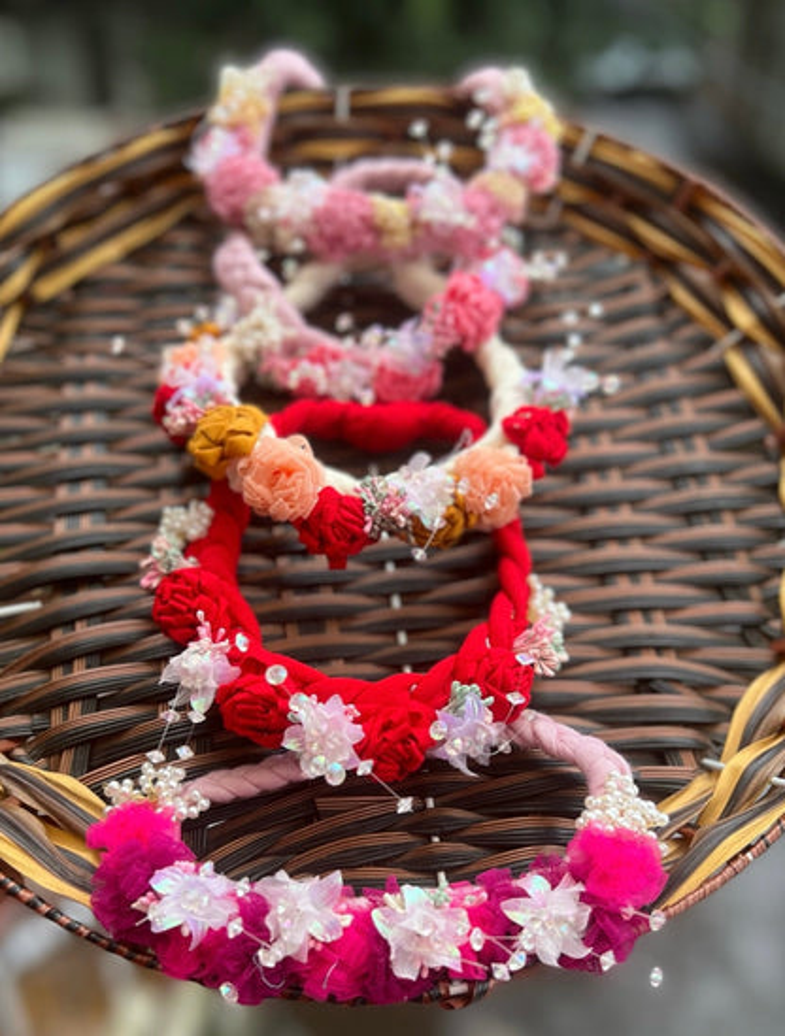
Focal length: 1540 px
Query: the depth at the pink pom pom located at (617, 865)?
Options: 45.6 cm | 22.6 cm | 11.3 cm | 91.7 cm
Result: 45.6 cm
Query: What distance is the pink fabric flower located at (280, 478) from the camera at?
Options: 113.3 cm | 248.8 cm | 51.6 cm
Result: 51.6 cm
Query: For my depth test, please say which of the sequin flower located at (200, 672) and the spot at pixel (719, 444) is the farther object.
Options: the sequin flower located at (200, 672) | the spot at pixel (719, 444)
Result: the spot at pixel (719, 444)
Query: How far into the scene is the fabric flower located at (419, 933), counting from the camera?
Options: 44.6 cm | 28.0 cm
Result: 44.6 cm
